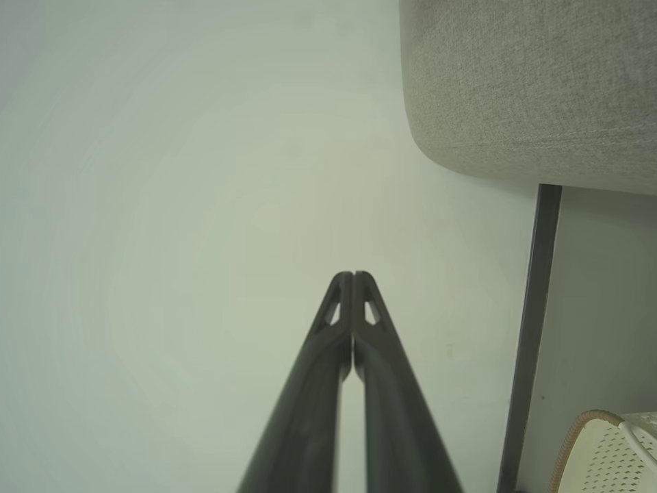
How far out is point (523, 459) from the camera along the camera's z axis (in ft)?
2.277

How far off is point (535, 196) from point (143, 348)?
2.571 feet

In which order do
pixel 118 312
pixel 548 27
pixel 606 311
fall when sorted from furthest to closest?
pixel 118 312 → pixel 606 311 → pixel 548 27

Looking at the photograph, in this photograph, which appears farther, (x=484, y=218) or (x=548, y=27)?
(x=484, y=218)

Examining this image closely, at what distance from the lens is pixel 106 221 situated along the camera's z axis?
1.861ft

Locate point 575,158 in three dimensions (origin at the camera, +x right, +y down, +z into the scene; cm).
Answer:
(15.2, -5.5, 19.0)

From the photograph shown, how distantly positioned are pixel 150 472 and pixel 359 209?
0.698 m

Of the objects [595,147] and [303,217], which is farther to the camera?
[303,217]

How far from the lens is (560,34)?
15.6cm

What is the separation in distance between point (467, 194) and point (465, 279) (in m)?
0.167

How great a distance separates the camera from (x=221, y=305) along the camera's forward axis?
61.7 cm

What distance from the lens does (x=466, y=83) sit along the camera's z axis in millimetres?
265

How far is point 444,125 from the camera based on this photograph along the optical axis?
336 millimetres

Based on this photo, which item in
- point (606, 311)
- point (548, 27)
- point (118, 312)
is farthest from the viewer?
point (118, 312)

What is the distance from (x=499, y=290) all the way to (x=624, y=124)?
1.844 feet

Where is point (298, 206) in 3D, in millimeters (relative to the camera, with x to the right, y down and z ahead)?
(-50, -68, 583)

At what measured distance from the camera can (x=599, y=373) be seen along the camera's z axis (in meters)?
0.496

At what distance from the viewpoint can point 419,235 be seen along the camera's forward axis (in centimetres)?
60.6

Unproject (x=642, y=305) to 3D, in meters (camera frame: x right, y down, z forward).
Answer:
(0.464, 0.085, 0.424)

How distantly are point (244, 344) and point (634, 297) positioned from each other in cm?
66.0

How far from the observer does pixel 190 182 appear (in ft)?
1.847

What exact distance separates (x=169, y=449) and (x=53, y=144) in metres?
0.591

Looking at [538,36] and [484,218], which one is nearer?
[538,36]
